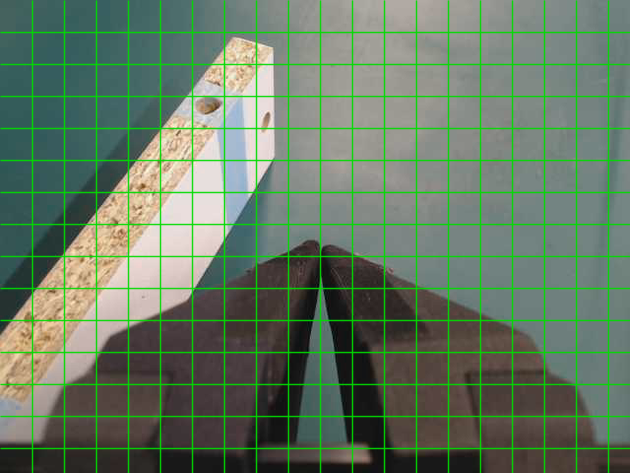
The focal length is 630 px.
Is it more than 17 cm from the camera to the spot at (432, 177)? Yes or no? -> Yes
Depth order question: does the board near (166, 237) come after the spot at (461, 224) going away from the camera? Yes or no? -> No
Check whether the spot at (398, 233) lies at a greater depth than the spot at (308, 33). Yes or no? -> No
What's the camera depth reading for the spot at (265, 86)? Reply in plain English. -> 19.4 cm from the camera.
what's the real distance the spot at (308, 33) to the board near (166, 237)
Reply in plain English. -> ~14.8 cm
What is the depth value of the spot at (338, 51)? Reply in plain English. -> About 27.3 cm from the camera.
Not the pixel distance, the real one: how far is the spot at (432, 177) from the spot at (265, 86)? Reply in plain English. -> ~7.6 cm
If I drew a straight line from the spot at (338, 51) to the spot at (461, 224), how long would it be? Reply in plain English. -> Roughly 10.0 cm.
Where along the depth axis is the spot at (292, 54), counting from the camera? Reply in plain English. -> The depth is 27.0 cm.
